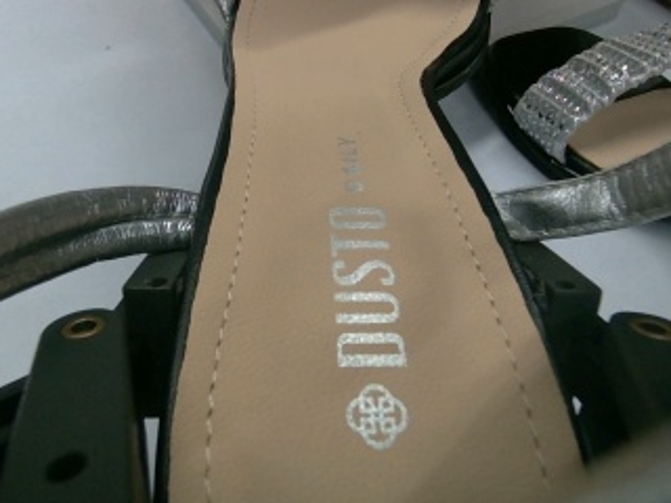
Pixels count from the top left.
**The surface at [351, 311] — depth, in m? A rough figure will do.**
About 0.07 m

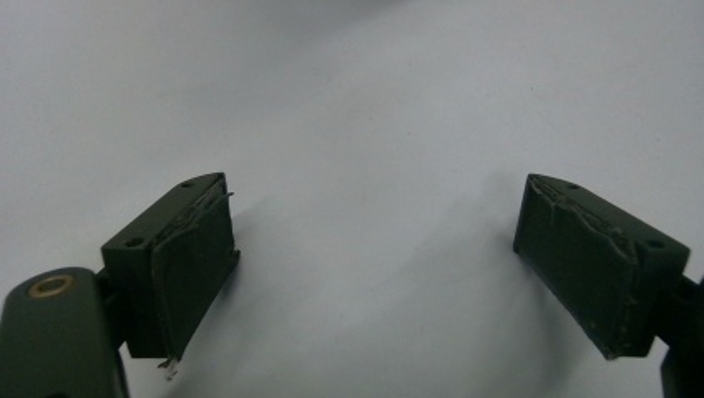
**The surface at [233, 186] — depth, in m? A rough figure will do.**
About 0.11 m

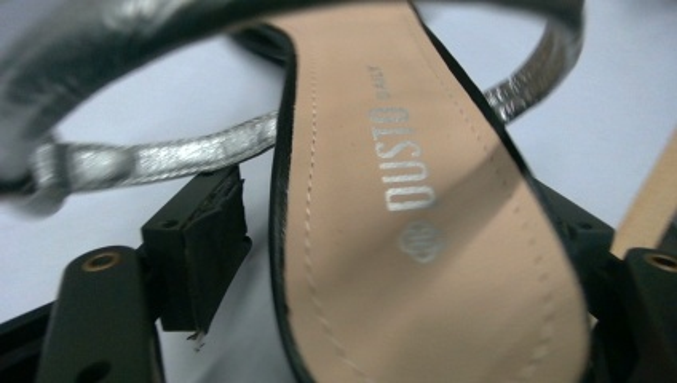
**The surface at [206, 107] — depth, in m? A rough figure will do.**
About 0.14 m

